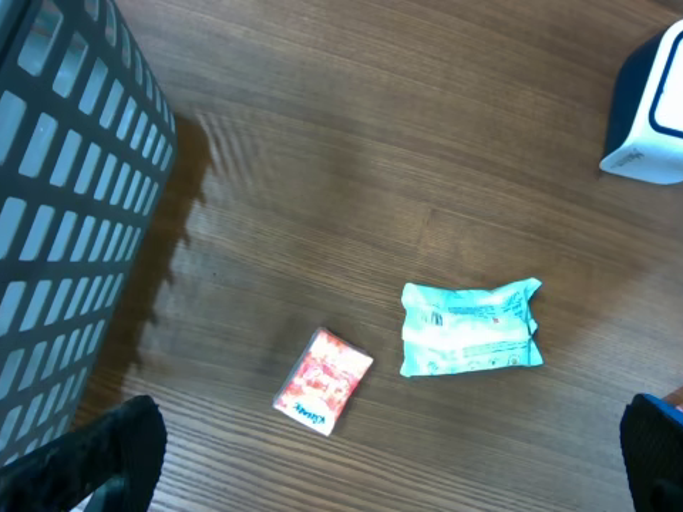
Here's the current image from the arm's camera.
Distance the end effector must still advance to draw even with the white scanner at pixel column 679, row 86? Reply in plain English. The white scanner at pixel column 679, row 86 lies ahead of the gripper tips, along the gripper axis, by 33.8 centimetres.
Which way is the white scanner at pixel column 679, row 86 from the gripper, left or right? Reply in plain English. To reach the white scanner at pixel column 679, row 86, the hand has to go right.
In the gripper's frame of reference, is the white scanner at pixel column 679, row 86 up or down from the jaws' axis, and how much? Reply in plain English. For the arm to point straight at the white scanner at pixel column 679, row 86, its up/down shift in the gripper's own frame is 3.3 centimetres up.
